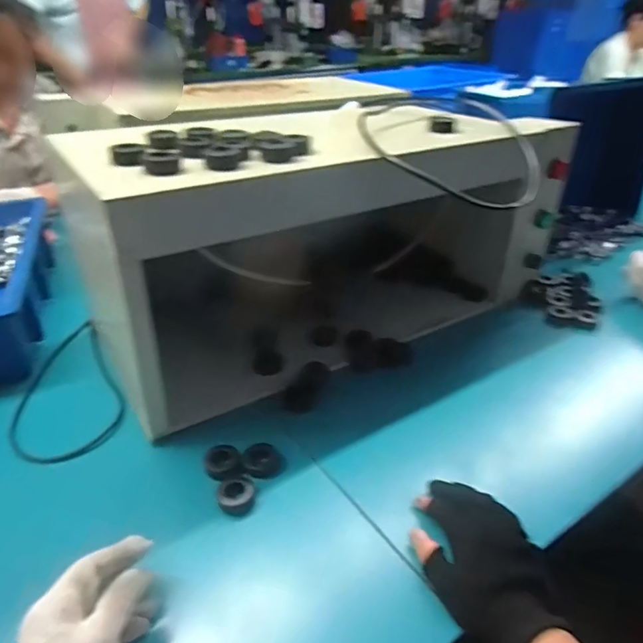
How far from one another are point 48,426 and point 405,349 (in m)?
0.475

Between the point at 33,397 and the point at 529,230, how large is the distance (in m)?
0.772

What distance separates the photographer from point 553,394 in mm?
676

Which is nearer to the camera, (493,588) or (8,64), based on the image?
(493,588)

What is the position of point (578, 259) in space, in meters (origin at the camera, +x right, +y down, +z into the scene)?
(0.519, -0.125, 1.003)

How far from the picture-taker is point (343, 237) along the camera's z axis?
2.461 feet

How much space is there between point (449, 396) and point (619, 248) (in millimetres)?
646

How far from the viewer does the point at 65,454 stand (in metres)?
0.565

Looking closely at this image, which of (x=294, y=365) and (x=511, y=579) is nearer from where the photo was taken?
(x=511, y=579)

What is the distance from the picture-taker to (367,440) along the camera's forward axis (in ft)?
1.923

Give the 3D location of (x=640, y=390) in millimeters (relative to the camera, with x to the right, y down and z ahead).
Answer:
(432, 93, 672)

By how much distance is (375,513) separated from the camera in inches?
19.03

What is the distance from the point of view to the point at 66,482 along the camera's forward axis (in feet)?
1.816

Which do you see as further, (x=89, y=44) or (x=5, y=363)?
(x=89, y=44)

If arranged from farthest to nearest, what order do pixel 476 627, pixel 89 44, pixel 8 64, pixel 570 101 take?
pixel 89 44, pixel 8 64, pixel 570 101, pixel 476 627

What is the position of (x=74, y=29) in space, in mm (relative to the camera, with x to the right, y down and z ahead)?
(-921, -1090, 1856)

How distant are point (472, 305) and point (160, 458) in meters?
0.545

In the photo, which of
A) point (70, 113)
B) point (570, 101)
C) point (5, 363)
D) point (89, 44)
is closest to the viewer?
point (5, 363)

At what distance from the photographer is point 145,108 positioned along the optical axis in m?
1.232

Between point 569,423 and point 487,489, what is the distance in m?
0.171

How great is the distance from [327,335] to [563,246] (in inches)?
25.03

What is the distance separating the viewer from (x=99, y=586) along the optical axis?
0.372 m

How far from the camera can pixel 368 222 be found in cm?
74.8
